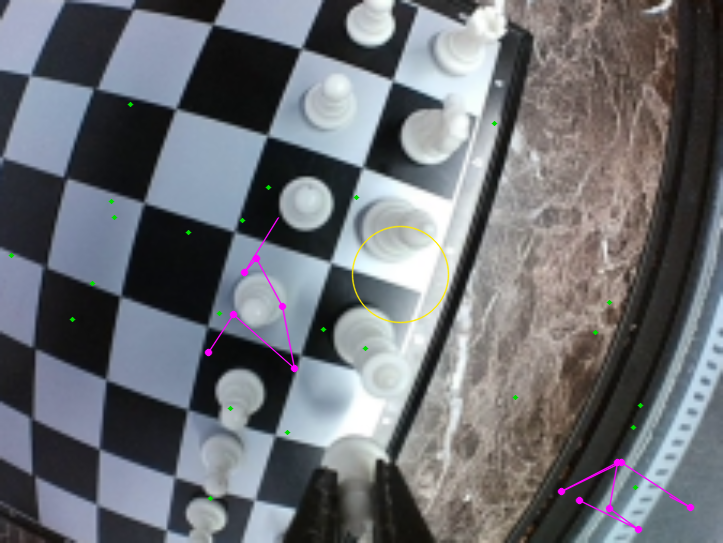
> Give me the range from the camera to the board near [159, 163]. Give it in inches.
4.4 inches
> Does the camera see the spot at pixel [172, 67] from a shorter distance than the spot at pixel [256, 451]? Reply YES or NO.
YES
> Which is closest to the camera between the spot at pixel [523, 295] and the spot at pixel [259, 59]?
the spot at pixel [259, 59]
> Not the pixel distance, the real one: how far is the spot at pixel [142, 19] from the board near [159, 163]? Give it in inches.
2.1 inches
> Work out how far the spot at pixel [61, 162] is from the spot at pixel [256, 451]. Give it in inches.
4.8 inches
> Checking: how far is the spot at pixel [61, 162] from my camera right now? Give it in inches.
4.1 inches
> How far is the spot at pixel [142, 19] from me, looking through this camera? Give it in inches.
4.1 inches
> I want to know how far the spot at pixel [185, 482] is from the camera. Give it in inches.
5.0 inches
